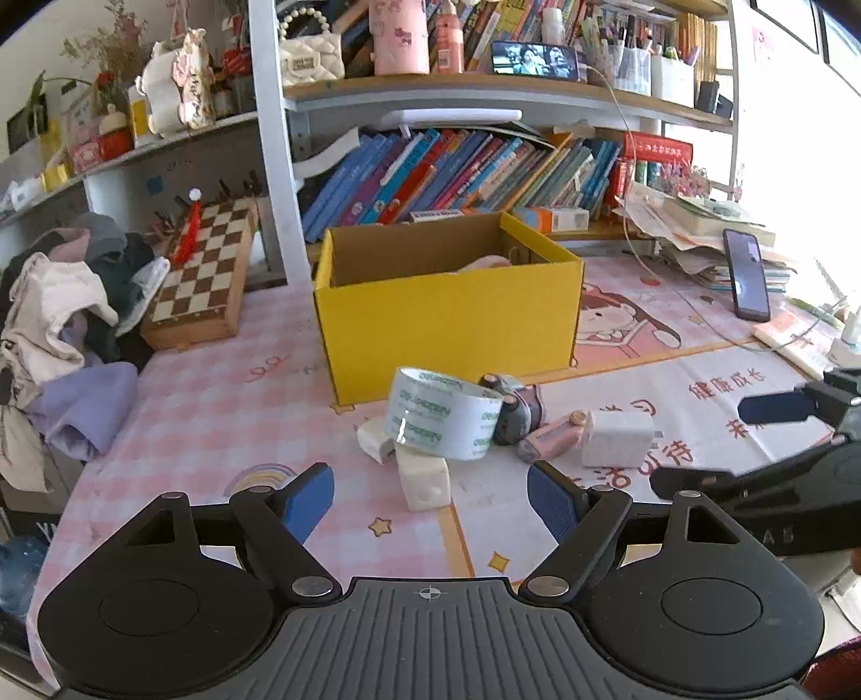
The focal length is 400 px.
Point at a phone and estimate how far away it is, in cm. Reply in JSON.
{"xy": [748, 275], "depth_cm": 49.1}
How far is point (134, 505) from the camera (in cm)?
26.7
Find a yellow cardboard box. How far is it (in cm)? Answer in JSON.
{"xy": [447, 318], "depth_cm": 34.0}
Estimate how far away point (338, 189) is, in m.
0.650
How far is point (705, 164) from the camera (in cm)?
70.1
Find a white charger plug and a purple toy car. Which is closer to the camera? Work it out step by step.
White charger plug: at (616, 439), depth ≈ 27.2 cm
Purple toy car: at (514, 407), depth ≈ 30.1 cm
Comparison: 27.2 < 30.1
Closer to the camera: white charger plug
